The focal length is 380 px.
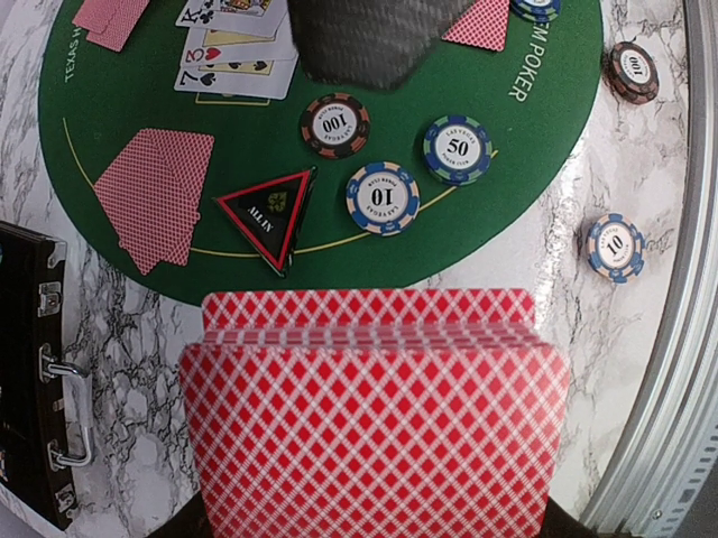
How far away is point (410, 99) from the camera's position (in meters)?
0.21

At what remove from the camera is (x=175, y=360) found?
24.1cm

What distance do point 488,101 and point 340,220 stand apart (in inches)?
4.63

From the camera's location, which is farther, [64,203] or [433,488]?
[64,203]

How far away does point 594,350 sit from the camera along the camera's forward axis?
0.710 ft

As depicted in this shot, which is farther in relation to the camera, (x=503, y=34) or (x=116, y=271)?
(x=116, y=271)

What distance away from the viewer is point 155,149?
22.7 cm

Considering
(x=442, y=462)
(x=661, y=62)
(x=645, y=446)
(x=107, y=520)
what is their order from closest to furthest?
(x=442, y=462), (x=661, y=62), (x=645, y=446), (x=107, y=520)

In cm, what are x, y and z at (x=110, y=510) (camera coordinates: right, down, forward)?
(-25.2, 23.1, 26.5)

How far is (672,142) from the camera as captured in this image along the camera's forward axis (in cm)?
19.8

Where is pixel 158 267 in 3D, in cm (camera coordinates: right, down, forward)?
(-14.2, -0.6, 23.4)

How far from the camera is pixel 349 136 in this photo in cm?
20.9

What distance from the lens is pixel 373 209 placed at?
205 millimetres

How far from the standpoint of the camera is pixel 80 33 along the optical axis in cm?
22.5

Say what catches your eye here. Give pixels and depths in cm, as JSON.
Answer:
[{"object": "red-black triangle marker", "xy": [270, 214], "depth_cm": 21.3}]

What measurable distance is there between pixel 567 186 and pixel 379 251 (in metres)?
0.12

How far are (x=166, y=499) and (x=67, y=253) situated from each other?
22.2 centimetres

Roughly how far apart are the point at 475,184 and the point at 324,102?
102mm
